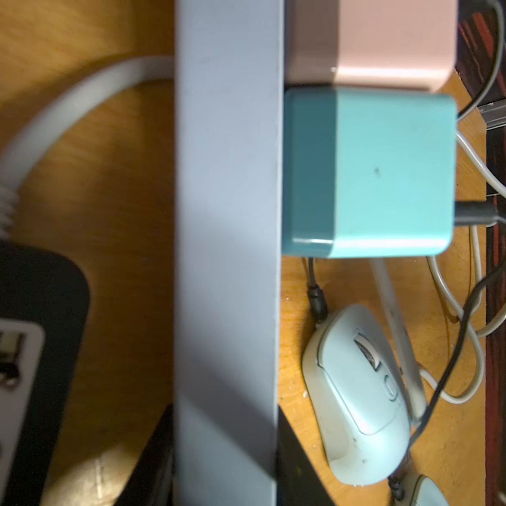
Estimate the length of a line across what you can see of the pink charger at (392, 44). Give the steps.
Physical span: about 4.1 cm
Opposite edges: (286, 43), (456, 45)
Span in pixels = sqrt((456 - 286)^2 + (45 - 43)^2) = 170 px
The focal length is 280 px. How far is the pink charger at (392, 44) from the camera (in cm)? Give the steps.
Depth = focal length * physical span / span in pixels = 280 * 4.1 / 170 = 6.8 cm
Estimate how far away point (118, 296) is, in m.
0.097
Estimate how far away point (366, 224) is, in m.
0.070
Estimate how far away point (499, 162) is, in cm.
49.3
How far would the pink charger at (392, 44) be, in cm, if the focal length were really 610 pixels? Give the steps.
Depth = focal length * physical span / span in pixels = 610 * 4.1 / 170 = 14.7 cm
